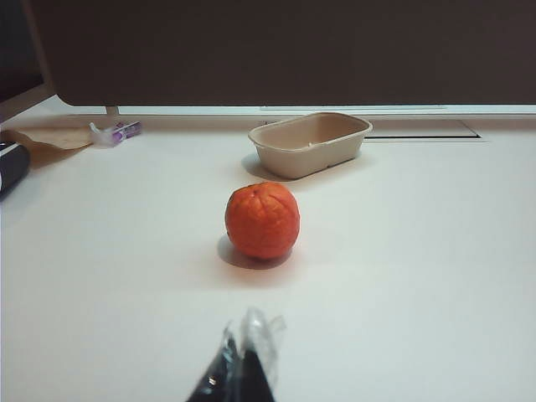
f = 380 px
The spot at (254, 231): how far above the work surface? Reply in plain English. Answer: It's 0.047 m up.
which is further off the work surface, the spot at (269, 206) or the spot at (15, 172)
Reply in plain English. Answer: It's the spot at (269, 206).
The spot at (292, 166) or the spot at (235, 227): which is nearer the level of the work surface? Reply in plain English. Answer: It's the spot at (292, 166).
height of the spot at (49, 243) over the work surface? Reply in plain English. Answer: It's 0.000 m up.
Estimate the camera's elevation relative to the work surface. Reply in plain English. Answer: It's 0.233 m up.
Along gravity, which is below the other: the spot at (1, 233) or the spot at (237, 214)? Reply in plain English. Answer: It's the spot at (1, 233).
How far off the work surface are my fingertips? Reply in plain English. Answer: The drop is 0.153 m.
